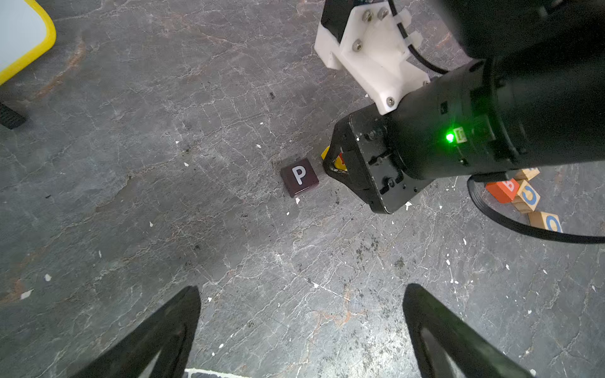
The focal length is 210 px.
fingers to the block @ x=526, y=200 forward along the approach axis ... 17.2cm
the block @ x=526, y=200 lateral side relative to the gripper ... right
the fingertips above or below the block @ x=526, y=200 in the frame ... below
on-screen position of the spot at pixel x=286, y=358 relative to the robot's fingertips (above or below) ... below
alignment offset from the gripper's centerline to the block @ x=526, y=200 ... right 29.3cm; down 5.8cm
